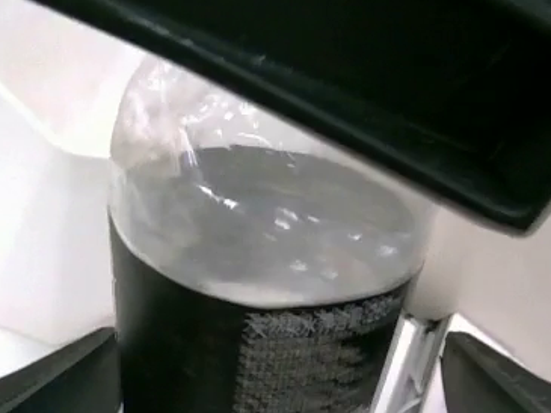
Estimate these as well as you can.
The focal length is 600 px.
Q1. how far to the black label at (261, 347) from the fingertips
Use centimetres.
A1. 4.4 centimeters.

